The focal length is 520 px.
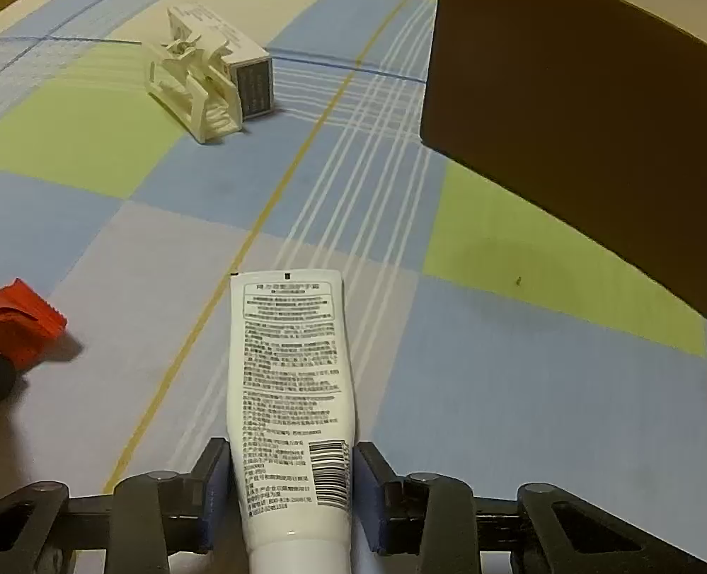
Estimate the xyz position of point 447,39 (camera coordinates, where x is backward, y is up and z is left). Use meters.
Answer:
(-0.237, 0.121, -0.048)

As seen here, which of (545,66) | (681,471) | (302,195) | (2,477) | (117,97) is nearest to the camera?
(2,477)

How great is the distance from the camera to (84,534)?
0.250 feet

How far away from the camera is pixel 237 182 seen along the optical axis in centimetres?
25.8

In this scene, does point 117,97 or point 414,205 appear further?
point 117,97

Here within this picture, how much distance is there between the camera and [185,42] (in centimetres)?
27.5

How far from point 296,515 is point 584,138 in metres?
0.20

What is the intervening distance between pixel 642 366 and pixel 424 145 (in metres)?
0.17

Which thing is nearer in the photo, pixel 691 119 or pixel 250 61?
pixel 691 119

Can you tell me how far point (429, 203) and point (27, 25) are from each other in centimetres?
43.9

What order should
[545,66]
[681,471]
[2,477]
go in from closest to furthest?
[2,477], [681,471], [545,66]

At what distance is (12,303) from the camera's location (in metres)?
0.17

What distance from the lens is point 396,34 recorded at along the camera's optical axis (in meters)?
0.39

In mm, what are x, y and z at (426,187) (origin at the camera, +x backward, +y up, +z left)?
(-265, 50, -37)

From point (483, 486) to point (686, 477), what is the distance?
9.2 centimetres

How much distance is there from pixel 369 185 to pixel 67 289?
0.497 feet

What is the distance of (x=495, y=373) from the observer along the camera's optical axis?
0.647 ft

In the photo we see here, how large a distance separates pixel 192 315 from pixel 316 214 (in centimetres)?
7.8

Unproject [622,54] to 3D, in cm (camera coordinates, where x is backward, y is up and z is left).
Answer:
(-18.5, 9.7, -11.4)

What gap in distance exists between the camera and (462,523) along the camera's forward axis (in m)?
0.08

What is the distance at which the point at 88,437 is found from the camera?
164mm

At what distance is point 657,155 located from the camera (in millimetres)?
202

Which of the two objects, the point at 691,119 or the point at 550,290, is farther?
the point at 550,290
